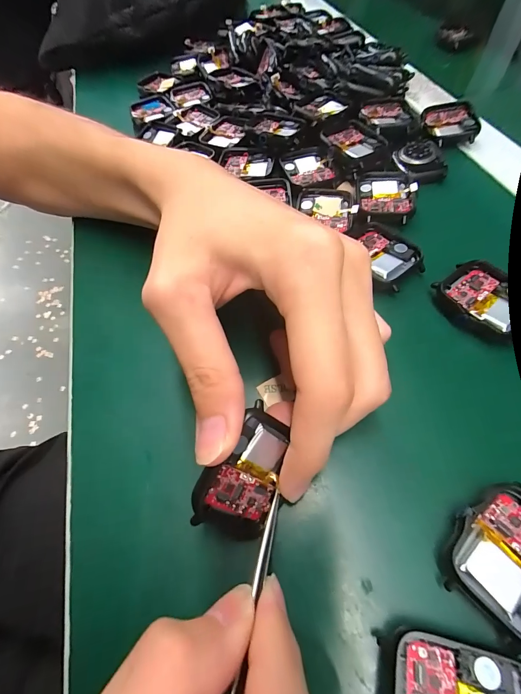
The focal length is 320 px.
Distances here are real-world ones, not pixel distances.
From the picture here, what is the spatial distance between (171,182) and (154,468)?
0.13m

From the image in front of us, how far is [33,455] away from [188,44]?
1.547 ft

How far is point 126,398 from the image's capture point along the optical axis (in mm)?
165

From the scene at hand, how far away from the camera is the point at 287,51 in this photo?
30.1 cm

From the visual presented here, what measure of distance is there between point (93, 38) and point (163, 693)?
0.52 m

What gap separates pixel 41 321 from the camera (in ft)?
3.72

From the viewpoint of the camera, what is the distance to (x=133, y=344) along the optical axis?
0.18m

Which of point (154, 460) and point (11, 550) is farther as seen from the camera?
point (11, 550)

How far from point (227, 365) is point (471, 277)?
0.15 meters

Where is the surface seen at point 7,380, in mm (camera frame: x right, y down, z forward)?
(-822, 108, 1051)

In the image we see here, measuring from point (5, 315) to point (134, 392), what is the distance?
1.33 m

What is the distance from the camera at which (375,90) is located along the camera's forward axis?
0.25 m

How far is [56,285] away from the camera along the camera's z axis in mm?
1212

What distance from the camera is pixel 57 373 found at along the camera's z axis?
3.478 ft

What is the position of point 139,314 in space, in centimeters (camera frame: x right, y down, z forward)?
(-7.1, -1.9, 19.1)

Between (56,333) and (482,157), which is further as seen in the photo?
(56,333)

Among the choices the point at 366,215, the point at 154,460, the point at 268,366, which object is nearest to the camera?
the point at 154,460

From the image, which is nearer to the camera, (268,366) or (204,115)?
(268,366)

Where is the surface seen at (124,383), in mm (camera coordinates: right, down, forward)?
(-71, 19, 169)

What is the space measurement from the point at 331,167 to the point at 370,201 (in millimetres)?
46

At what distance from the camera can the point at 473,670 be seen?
0.328 feet

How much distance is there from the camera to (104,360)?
177 mm

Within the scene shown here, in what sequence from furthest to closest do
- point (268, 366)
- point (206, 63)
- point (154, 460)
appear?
point (206, 63) > point (268, 366) > point (154, 460)
